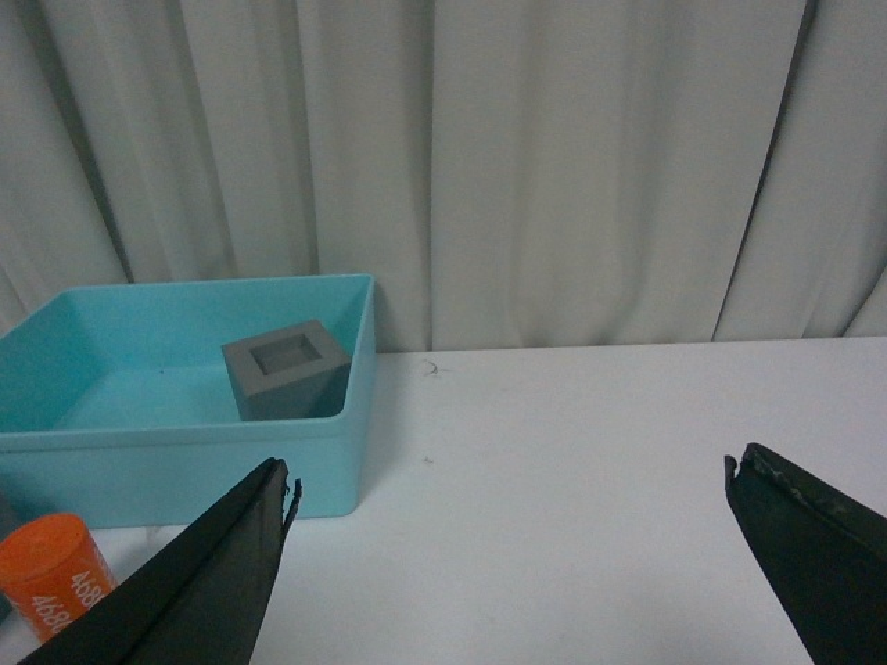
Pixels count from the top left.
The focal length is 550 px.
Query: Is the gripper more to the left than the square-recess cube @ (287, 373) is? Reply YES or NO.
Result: NO
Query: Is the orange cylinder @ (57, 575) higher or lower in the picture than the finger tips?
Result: Lower
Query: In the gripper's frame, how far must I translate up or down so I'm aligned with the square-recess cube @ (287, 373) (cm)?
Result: Down: 17.8 cm
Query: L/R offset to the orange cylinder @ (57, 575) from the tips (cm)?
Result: Left: 22.1 cm
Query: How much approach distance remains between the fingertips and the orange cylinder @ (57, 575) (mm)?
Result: 119 mm
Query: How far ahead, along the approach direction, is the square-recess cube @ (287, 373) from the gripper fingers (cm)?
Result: 29.6 cm
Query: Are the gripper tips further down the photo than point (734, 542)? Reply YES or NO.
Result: NO
